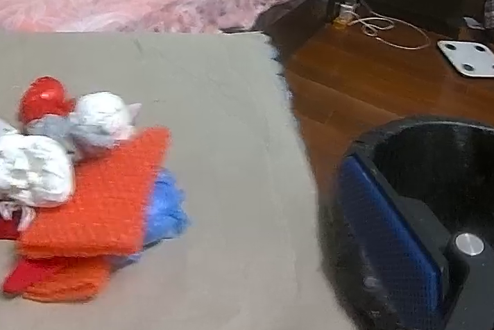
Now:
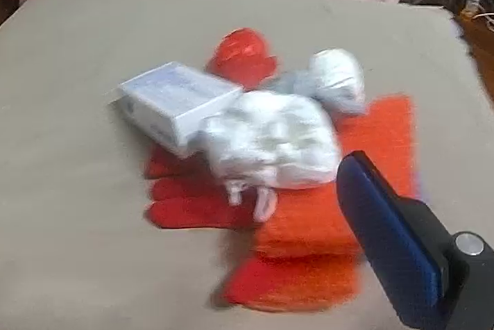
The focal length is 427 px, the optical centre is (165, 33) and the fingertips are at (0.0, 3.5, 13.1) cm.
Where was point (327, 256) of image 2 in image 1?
[72, 258]
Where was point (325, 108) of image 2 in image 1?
[76, 142]
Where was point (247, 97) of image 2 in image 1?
[0, 139]
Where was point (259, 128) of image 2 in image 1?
[10, 162]
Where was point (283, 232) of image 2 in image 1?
[30, 239]
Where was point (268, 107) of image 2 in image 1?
[14, 146]
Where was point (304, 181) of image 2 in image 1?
[45, 201]
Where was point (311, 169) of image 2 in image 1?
[47, 192]
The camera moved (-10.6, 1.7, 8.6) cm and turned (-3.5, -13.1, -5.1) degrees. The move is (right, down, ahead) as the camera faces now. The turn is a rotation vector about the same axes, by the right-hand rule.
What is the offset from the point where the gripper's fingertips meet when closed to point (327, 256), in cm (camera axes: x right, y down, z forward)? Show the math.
In image 1: (72, 258)
Lens distortion: too large to triangulate
Estimated depth ≈ 21.2 cm
Right of the camera ≈ 9.5 cm
Down from the camera ≈ 13.0 cm
Offset = (right, down, depth) − fingertips = (9.5, 13.0, 21.2) − (0.0, 3.5, 13.1) = (9.5, 9.5, 8.1) cm
Would closing now pinch that exact spot? no
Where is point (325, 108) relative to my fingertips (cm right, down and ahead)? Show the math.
In image 1: (76, 142)
Lens distortion: too large to triangulate
Estimated depth ≈ 27.1 cm
Right of the camera ≈ 10.8 cm
Down from the camera ≈ 5.0 cm
Offset = (right, down, depth) − fingertips = (10.8, 5.0, 27.1) − (0.0, 3.5, 13.1) = (10.8, 1.5, 14.0) cm
Would closing now pinch that exact spot? no
